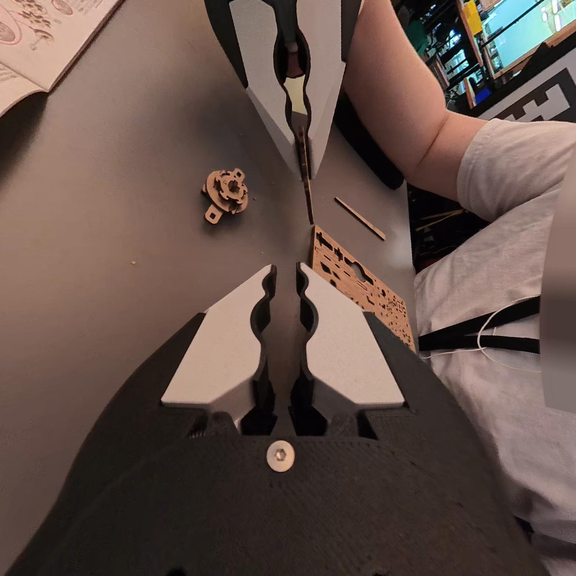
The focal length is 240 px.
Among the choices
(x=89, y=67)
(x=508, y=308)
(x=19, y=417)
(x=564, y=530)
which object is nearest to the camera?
(x=19, y=417)

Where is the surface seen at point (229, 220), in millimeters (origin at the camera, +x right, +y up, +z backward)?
(-43, 50, -178)

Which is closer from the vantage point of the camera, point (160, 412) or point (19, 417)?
point (160, 412)

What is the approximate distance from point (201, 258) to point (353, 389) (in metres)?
0.127

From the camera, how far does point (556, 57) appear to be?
502mm

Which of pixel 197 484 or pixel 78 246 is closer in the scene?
pixel 197 484

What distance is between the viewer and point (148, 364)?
75 mm

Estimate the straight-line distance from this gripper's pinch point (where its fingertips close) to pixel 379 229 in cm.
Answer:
23.2

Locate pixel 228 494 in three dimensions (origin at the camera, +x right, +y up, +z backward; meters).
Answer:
(-0.011, -0.038, -0.045)

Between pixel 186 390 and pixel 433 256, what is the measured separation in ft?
5.937

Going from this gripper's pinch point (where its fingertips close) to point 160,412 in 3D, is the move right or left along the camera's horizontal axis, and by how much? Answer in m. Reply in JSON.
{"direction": "left", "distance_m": 0.032}

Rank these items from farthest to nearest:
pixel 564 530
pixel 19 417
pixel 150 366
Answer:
pixel 564 530 > pixel 19 417 > pixel 150 366

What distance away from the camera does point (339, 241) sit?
0.865ft

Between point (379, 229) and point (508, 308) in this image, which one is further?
point (379, 229)

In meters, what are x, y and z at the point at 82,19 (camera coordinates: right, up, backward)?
(-0.120, 0.157, -0.141)

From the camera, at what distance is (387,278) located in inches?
12.42

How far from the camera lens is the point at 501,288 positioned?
0.910 ft

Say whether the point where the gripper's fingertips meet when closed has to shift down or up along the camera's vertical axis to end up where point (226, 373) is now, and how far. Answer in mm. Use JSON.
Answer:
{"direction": "down", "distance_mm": 40}

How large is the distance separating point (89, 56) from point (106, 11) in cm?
3.8

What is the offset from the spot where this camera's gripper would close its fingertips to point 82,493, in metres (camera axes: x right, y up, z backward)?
(-0.040, -0.056, 0.104)

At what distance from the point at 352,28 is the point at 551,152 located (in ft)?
0.929

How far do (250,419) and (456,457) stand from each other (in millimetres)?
126

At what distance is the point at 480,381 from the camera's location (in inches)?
10.04

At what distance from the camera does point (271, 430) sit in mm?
161

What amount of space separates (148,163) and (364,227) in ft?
0.787

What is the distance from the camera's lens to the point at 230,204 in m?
0.165

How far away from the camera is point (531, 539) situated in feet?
0.696
